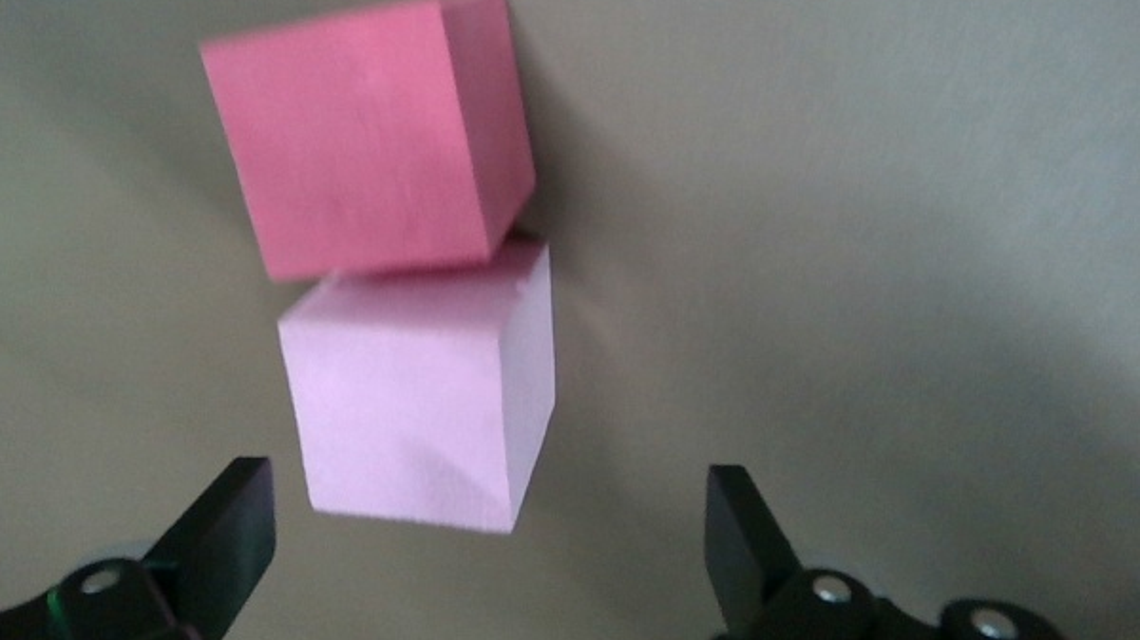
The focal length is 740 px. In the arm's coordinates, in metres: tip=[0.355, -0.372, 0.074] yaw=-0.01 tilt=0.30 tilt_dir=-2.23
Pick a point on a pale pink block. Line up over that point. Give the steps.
Pale pink block: pixel (420, 375)
Where the gripper would land: (519, 423)
Gap right in the picture ≈ -0.022 m
Gap up in the picture ≈ 0.018 m
Picture right, in the arm's axes = (cos(yaw), sin(yaw)) = (cos(-0.01), sin(-0.01)) = (1.000, -0.010)
Picture up, in the arm's axes = (-sin(yaw), cos(yaw)) = (0.010, 1.000)
Move = gap right · picture right + gap up · picture up = -0.022 · (1.000, -0.010) + 0.018 · (0.010, 1.000) = (-0.022, 0.018) m
Goal = tip + move = (0.355, -0.372) + (-0.022, 0.018) = (0.333, -0.354) m
Distance to move = √((-0.022)² + 0.018²) = 0.028 m
Lined up before moving (within 0.02 m)? 0.028 ≥ 0.02, so no
